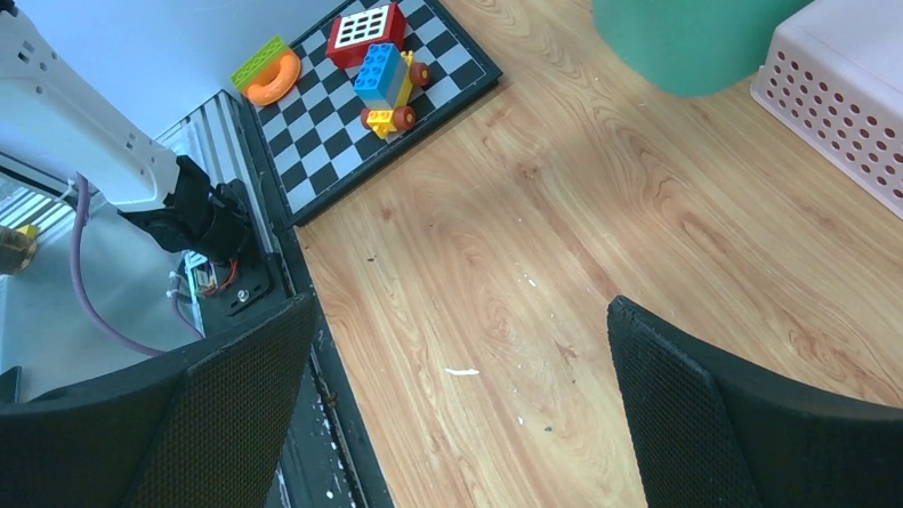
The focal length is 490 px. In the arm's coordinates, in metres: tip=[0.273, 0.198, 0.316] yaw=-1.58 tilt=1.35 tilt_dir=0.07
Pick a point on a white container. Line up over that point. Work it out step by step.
White container: at (862, 79)
Spot straight below the gripper: (588, 422)
Offset right in the image ≈ 0.231 m
Offset up in the image ≈ 0.215 m
Image right, in the arm's axes = (cos(yaw), sin(yaw)) = (cos(-1.58), sin(-1.58)) = (-0.009, -1.000)
Image up, in the arm's axes = (-sin(yaw), cos(yaw)) = (1.000, -0.009)
Move = offset right × image right + offset up × image up = 0.231 × (-0.009, -1.000) + 0.215 × (1.000, -0.009) = (0.213, -0.233) m
Target = tip + move = (0.273, 0.198) + (0.213, -0.233) = (0.486, -0.035) m
Length of the move = √(0.213² + (-0.233)²) = 0.316 m
Lined up before the move (within 0.02 m)? 0.316 ≥ 0.02, so no
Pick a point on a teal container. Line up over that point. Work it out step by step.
Teal container: at (687, 23)
Spot straight below the gripper: (588, 422)
Offset right in the image ≈ 0.131 m
Offset up in the image ≈ 0.320 m
Image right, in the arm's axes = (cos(yaw), sin(yaw)) = (cos(-1.58), sin(-1.58)) = (-0.009, -1.000)
Image up, in the arm's axes = (-sin(yaw), cos(yaw)) = (1.000, -0.009)
Move = offset right × image right + offset up × image up = 0.131 × (-0.009, -1.000) + 0.320 × (1.000, -0.009) = (0.319, -0.134) m
Target = tip + move = (0.273, 0.198) + (0.319, -0.134) = (0.592, 0.064) m
Length of the move = √(0.319² + (-0.134)²) = 0.346 m
Lined up before the move (within 0.02 m)? 0.346 ≥ 0.02, so no
